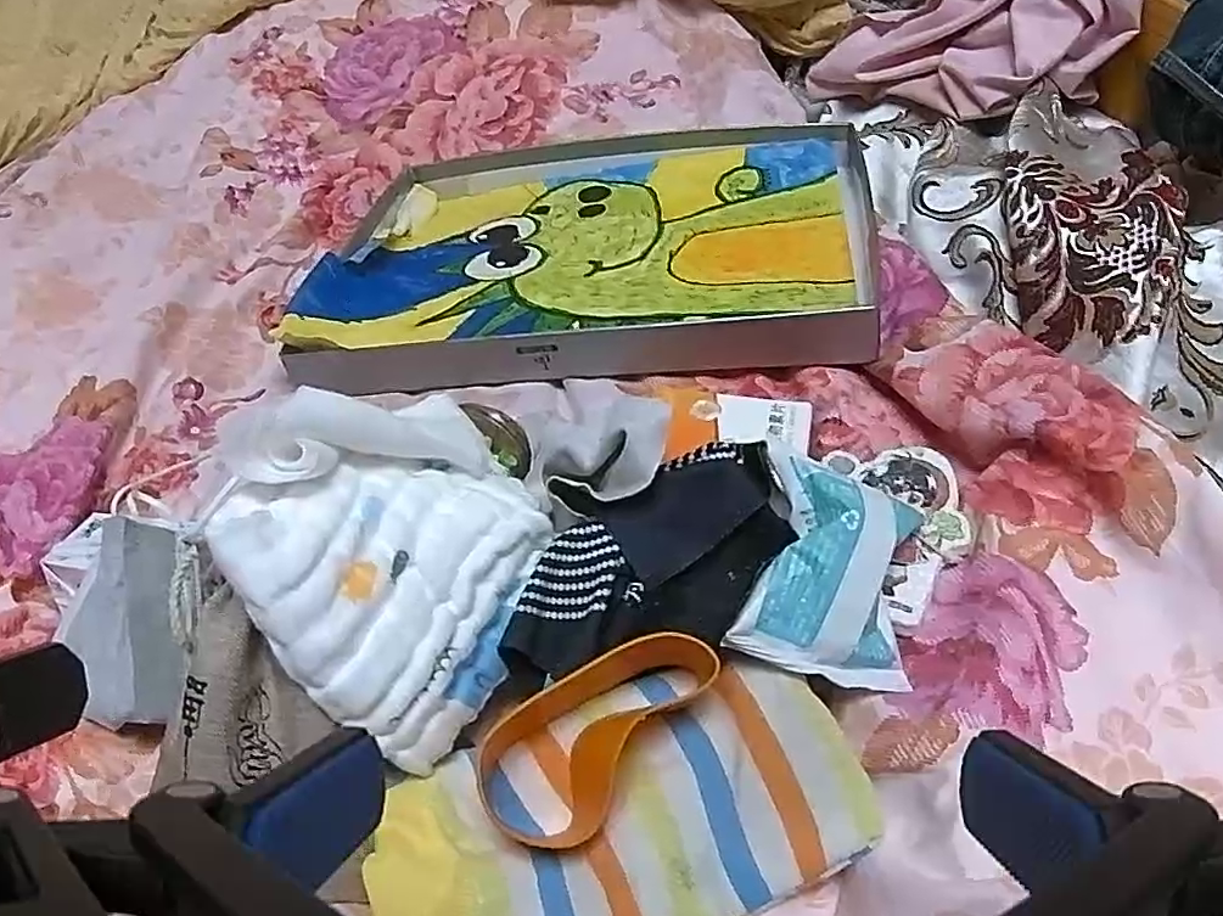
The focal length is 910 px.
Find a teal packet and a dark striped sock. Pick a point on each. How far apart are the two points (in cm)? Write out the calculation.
Teal packet: at (828, 588), depth ≈ 32.4 cm
Dark striped sock: at (651, 575), depth ≈ 34.3 cm
Offset across the image ≈ 6.4 cm
Depth offset = 34.3 - 32.4 = 1.9 cm
Straight-line distance = √(offset across the image² + depth offset²) = √(6.4² + 1.9²) = 6.7 cm
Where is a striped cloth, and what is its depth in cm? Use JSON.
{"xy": [651, 843], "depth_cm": 29.9}
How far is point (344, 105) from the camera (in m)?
0.72
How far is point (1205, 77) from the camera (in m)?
0.38
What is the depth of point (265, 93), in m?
0.70
